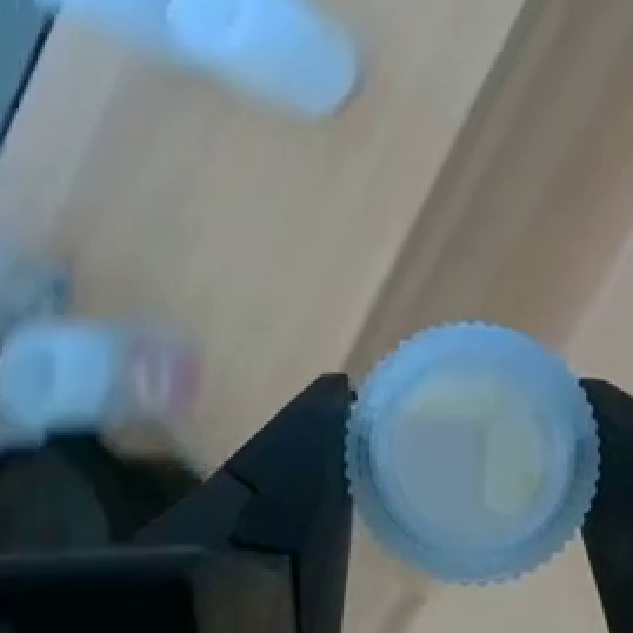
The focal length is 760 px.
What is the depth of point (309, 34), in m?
0.245
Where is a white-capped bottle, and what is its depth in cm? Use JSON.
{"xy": [471, 455], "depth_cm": 9.3}
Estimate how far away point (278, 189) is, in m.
0.276
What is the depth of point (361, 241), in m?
0.262
